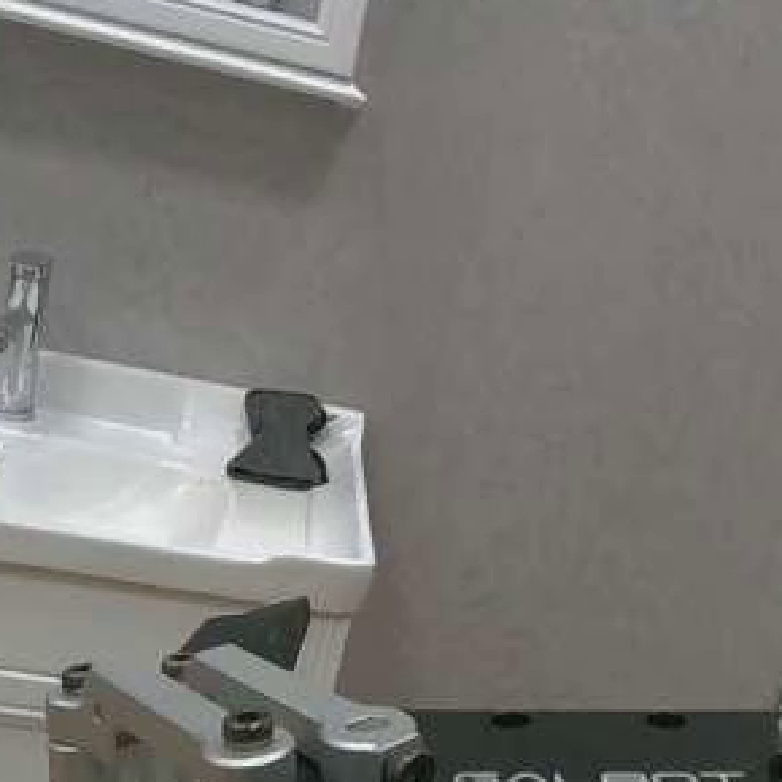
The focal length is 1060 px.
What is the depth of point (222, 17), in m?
1.07
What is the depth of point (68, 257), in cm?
122.4
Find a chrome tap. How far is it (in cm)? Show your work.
Location: (17, 330)
Endpoints: (5, 416), (23, 252)
Size in pixels = √((23 - 5)² + (416 - 252)²) = 165 px
True size ≈ 18.8 cm
Distance from the camera = focal length × true size / size in pixels = 1060 × 18.8 / 165 = 120.8 cm
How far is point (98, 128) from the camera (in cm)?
119.9
